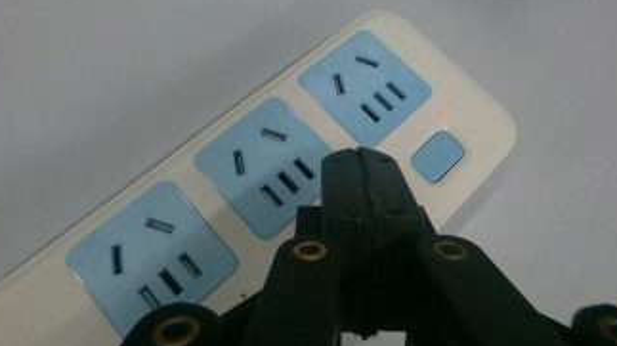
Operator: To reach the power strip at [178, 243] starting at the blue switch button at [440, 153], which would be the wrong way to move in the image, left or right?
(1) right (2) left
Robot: 1
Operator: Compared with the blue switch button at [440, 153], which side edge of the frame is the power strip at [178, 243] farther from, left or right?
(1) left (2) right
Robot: 2
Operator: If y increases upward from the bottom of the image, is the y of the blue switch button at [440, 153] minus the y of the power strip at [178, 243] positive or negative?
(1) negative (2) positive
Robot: 2
